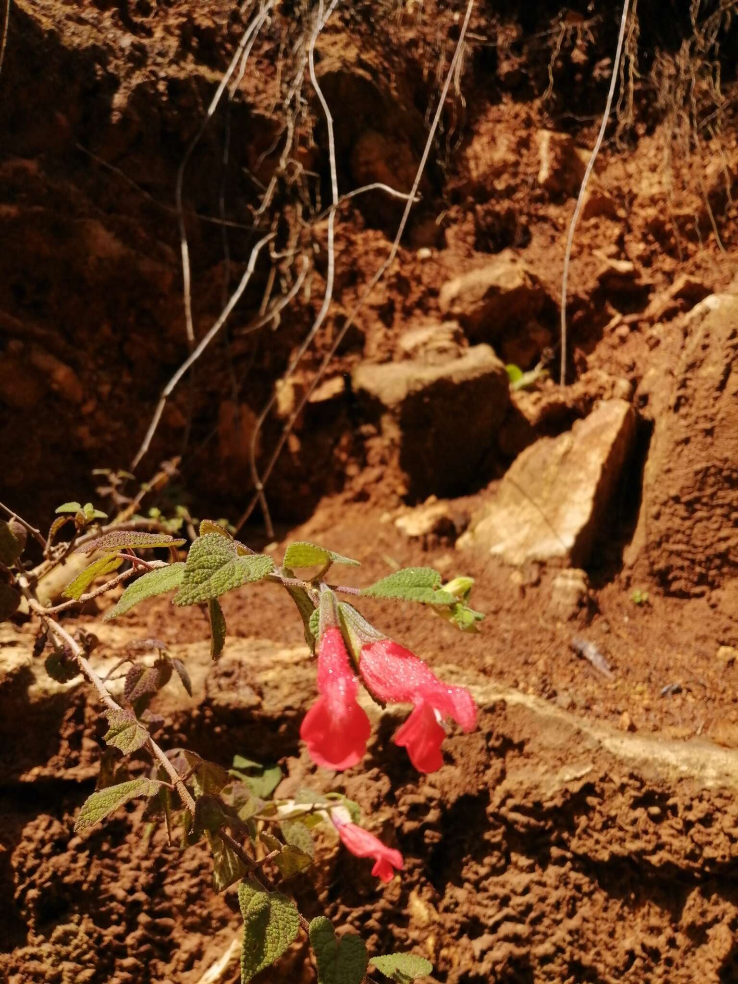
Tell me how far into the scene the pink salvia flower at (336, 708) sits, measured from the camera. Tell me briefly.
Answer: 149 mm from the camera.
The textured crinkled leaf at (129, 541) — depth? Tell me briefly.
Answer: Approximately 176 mm.
How far does the spot at pixel (24, 10) lie from the point of view of this shot? Tell me briefly.
Answer: The camera is 318 mm from the spot at pixel (24, 10).
If you measured from the camera, would the light-colored stone at (559, 492) or the spot at pixel (216, 0) be closer? Tell me briefly.
Answer: Going with the light-colored stone at (559, 492).
The thin dry twig at (200, 346) and the textured crinkled leaf at (129, 541): distance? Tell me briefly.
Answer: ~185 mm
